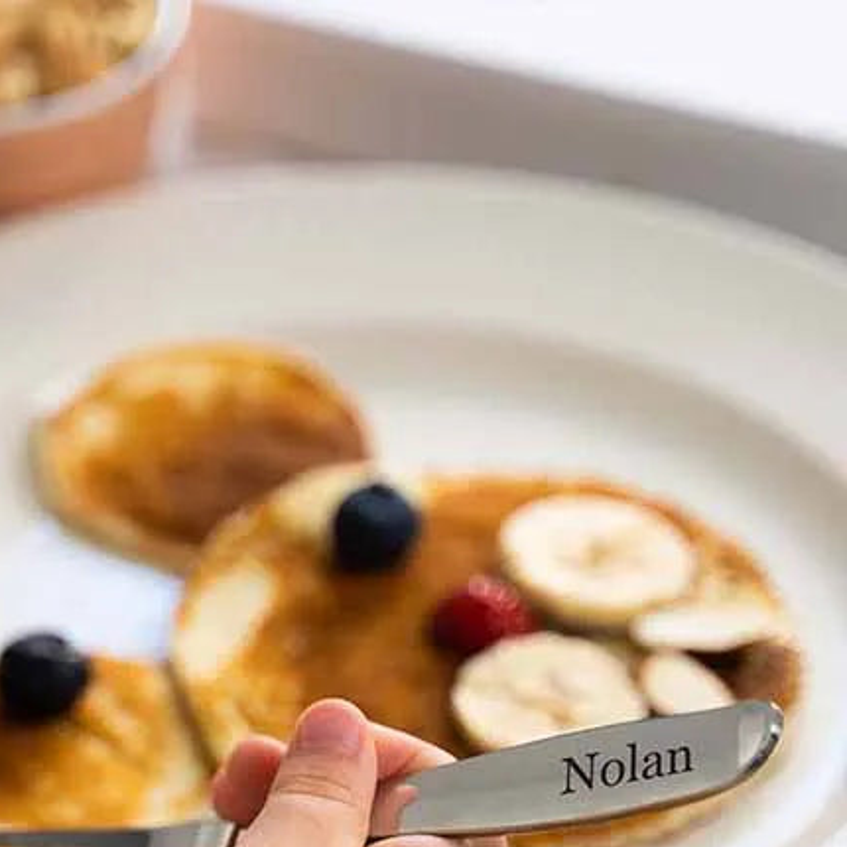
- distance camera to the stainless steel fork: 562 mm
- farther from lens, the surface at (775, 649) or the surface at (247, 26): The surface at (247, 26)
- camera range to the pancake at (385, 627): 717 mm
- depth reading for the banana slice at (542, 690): 692 mm
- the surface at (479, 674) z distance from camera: 697 mm
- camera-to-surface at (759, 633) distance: 690 mm
